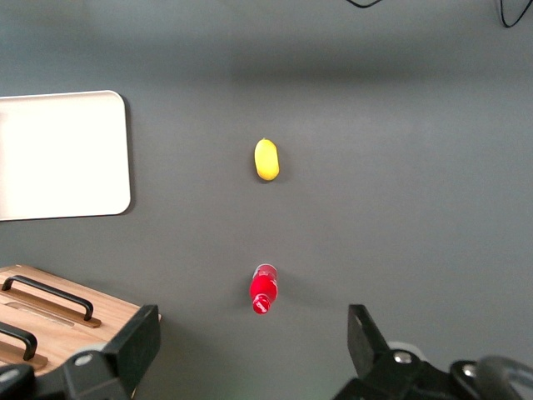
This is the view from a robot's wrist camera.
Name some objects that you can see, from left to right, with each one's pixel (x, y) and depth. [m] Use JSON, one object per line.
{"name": "wooden box", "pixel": [65, 317], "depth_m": 0.553}
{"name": "white tray", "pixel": [66, 154], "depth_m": 0.692}
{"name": "red bottle", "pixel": [263, 287], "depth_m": 0.553}
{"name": "yellow mango", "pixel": [266, 162], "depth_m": 0.652}

